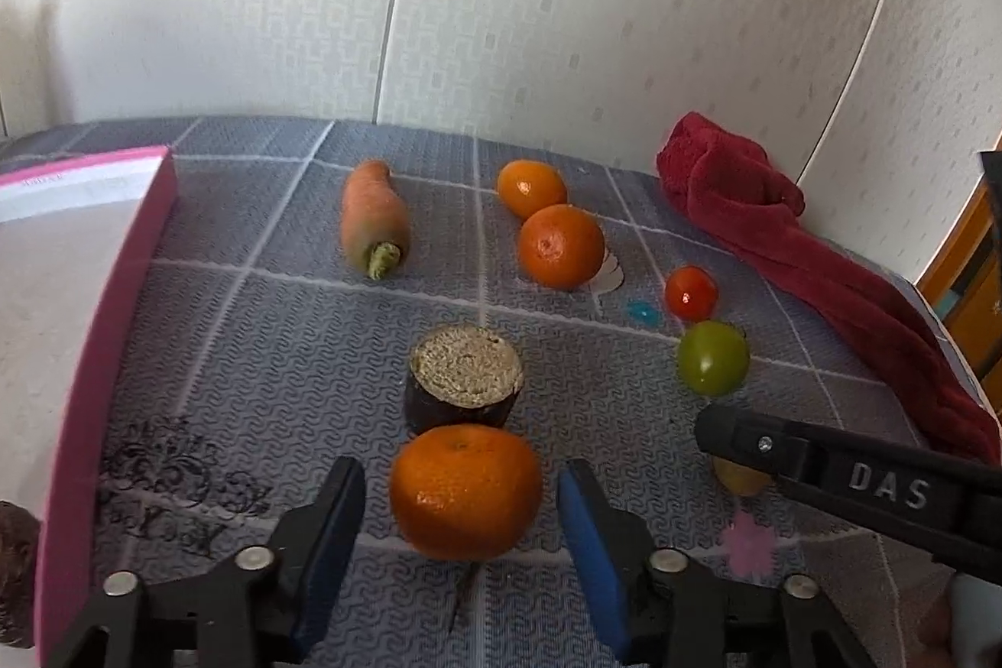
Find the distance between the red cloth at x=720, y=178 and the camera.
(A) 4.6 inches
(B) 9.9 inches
B
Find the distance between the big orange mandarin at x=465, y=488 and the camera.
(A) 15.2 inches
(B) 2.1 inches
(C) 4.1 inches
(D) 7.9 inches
C
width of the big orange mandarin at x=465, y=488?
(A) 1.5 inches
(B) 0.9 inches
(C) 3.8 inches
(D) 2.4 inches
A
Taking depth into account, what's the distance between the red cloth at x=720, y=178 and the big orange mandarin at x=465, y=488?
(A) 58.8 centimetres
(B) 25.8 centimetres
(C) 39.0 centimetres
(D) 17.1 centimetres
B
